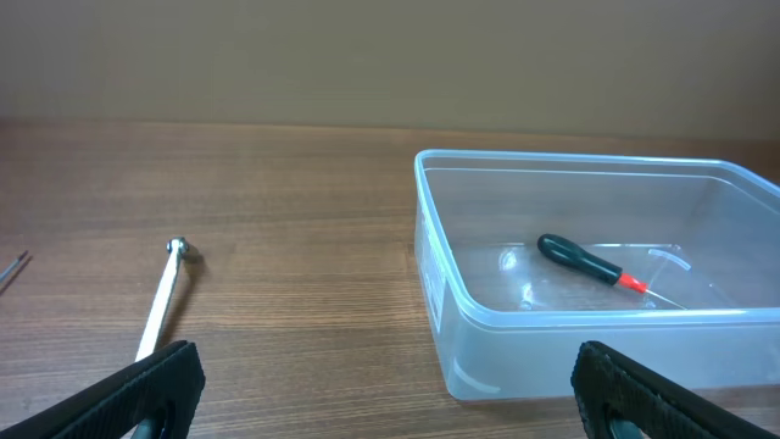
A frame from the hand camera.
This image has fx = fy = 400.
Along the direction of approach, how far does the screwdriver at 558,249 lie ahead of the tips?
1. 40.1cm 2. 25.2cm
2.
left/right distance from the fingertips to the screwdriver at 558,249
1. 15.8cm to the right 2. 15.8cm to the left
1.
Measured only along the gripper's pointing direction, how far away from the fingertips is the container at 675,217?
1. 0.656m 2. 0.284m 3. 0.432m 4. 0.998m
2.
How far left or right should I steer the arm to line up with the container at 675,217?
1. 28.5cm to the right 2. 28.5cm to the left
1.
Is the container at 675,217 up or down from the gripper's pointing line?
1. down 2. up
1.
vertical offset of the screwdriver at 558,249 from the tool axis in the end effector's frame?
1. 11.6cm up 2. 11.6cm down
2.
